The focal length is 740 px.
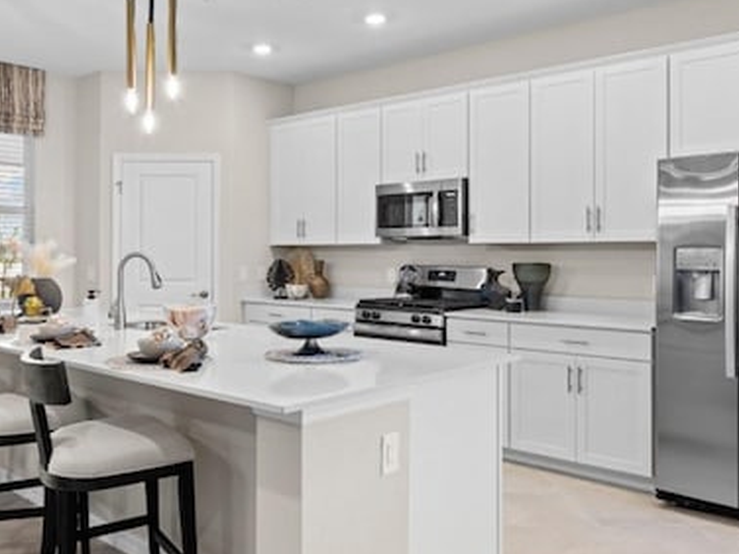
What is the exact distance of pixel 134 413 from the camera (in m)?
2.98

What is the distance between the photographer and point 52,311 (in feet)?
13.0

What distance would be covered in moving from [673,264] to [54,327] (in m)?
2.92

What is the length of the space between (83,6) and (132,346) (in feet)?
8.41

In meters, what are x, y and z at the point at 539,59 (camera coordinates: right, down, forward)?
(1.13, -1.45, 5.06)

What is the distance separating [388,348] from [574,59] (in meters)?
2.90

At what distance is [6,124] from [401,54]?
3.14 m

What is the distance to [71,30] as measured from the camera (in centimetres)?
485

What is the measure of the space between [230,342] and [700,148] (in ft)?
8.90

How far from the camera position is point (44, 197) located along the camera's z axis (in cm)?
600

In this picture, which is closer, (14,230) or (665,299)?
(665,299)

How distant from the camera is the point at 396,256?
5871mm

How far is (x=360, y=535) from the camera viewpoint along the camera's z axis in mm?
2171

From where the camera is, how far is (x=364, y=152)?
5.59 metres

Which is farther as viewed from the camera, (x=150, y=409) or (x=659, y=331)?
(x=659, y=331)

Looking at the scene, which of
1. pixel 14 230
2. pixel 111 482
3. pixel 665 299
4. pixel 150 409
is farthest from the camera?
pixel 14 230

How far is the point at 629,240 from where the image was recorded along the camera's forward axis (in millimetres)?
4379

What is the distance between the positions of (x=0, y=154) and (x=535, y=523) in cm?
487

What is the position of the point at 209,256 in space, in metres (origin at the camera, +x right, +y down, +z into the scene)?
(-1.32, -0.17, 6.03)

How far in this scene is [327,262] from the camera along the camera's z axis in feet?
20.9

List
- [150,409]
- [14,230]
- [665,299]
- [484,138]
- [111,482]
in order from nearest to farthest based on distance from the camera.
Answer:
1. [111,482]
2. [150,409]
3. [665,299]
4. [484,138]
5. [14,230]

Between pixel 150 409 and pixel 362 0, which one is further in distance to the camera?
pixel 362 0

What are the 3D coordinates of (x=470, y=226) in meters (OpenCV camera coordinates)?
(0.67, -0.34, 5.06)
